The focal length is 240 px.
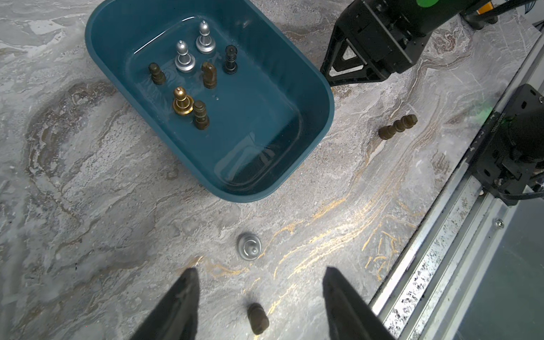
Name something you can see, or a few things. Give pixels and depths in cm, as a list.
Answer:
- tabletop [39,204]: 22.9 cm

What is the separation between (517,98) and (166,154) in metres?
0.515

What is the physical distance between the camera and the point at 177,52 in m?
0.255

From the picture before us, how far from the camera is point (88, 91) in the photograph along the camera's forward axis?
10.11 inches

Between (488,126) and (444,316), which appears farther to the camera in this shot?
(488,126)

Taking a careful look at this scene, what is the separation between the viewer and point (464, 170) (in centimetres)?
33.8

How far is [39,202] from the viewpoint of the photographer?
0.229m

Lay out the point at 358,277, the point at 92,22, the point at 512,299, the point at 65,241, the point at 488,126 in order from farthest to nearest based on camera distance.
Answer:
the point at 488,126 > the point at 512,299 > the point at 358,277 > the point at 65,241 > the point at 92,22

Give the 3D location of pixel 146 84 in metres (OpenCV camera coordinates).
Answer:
(-0.149, -0.096, 0.268)

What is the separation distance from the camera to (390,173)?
1.034ft

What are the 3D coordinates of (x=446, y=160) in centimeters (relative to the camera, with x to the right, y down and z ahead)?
(24.1, -1.5, 33.7)

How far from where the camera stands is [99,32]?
21.6cm

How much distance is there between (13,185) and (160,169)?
0.137m

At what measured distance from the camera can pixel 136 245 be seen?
0.241 m

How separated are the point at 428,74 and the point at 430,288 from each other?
0.279m

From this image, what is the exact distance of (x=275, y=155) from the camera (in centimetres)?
28.4

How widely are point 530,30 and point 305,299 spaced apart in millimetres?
592

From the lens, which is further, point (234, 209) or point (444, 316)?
point (444, 316)
